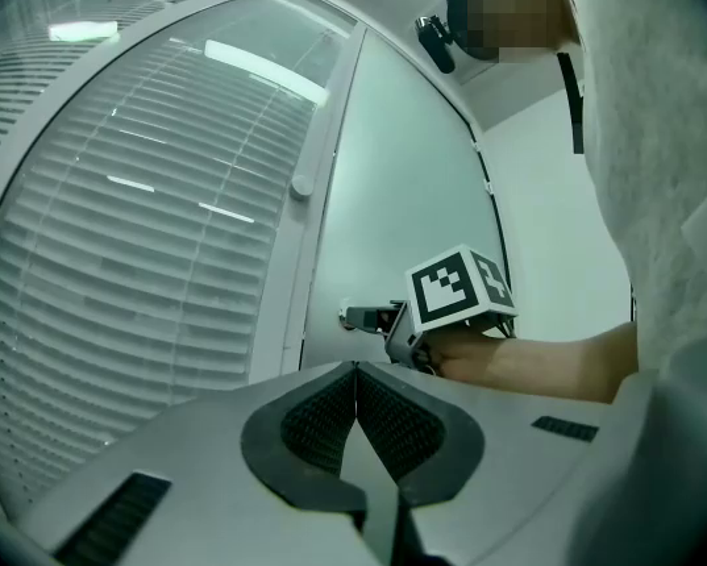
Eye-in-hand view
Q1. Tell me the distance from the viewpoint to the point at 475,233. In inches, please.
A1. It's about 23.3in away.

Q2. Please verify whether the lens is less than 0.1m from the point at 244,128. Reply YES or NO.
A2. NO

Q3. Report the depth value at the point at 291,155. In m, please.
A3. It's about 0.244m away.

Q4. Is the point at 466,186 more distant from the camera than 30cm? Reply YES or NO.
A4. YES

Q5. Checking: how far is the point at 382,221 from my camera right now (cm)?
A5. Approximately 34.3cm.

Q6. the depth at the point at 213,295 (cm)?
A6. It's roughly 18.4cm from the lens.

